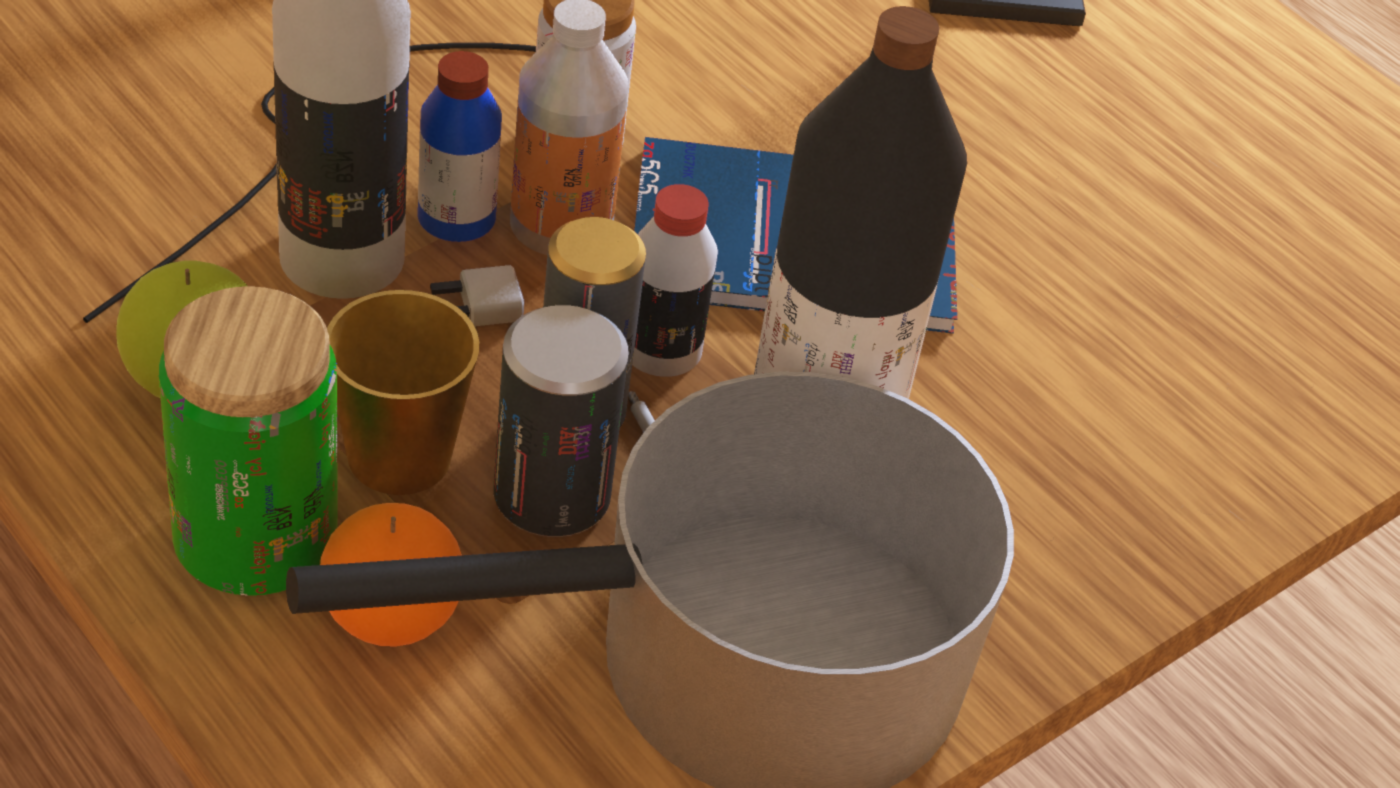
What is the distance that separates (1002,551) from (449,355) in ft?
1.081

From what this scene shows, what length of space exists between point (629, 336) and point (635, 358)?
0.094 meters

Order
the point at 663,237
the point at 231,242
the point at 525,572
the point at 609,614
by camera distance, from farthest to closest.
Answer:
the point at 231,242
the point at 663,237
the point at 609,614
the point at 525,572

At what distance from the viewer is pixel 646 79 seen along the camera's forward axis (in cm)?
156.8

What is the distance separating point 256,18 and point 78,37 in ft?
0.388

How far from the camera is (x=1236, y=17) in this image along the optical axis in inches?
66.73

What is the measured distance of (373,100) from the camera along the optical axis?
4.226 ft

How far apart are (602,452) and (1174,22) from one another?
669 millimetres

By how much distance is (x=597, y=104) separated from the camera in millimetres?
1357

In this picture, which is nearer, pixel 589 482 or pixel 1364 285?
pixel 589 482

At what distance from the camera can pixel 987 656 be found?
49.31 inches

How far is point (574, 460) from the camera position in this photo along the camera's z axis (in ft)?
4.031

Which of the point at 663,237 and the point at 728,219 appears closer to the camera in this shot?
the point at 663,237

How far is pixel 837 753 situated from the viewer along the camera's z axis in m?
1.138

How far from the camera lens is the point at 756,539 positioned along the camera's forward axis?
128.7 cm

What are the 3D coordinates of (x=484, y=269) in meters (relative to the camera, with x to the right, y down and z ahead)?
(-0.130, -0.075, 1.393)

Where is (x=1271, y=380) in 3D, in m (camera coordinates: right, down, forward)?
(0.354, -0.008, 1.429)
